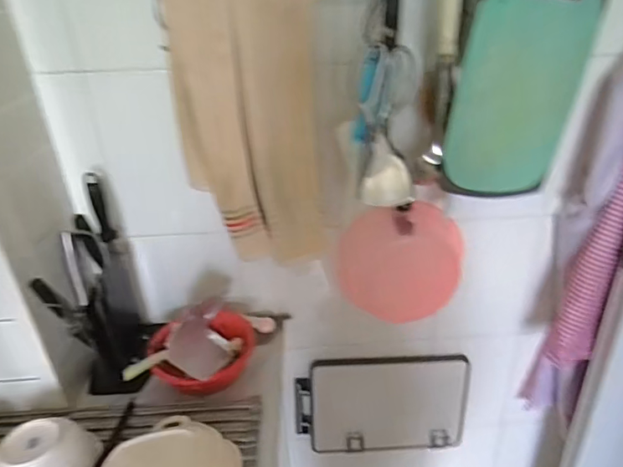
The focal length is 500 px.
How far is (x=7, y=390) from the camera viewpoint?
84.4cm

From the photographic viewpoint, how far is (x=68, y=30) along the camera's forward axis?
80.1cm

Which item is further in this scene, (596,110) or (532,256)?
(532,256)

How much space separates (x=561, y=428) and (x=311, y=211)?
3.055 ft

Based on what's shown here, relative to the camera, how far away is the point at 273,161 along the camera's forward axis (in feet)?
2.37

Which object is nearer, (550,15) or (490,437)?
(550,15)

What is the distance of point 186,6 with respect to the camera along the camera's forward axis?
0.64 m

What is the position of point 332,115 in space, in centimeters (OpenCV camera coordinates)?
(3.6, -19.3, 82.1)

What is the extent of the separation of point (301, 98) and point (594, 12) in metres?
0.43

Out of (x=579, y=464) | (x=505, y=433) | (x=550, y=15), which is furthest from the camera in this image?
(x=505, y=433)

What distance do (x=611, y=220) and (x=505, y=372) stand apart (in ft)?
1.60

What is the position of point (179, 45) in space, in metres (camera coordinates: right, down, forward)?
(-0.171, -0.246, 0.671)

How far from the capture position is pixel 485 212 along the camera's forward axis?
3.250ft

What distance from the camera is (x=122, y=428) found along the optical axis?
2.656 ft

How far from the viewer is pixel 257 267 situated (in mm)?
1033

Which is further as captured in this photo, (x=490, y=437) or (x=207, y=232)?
(x=490, y=437)

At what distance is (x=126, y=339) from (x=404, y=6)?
82.7cm

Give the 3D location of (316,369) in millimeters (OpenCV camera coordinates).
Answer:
(11, 305, 1125)

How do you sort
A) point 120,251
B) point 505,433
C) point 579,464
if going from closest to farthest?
point 120,251 → point 579,464 → point 505,433

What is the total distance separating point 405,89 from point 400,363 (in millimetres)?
666

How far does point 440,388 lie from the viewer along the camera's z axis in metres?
1.16

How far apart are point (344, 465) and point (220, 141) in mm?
1101

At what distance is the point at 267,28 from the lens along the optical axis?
636 millimetres
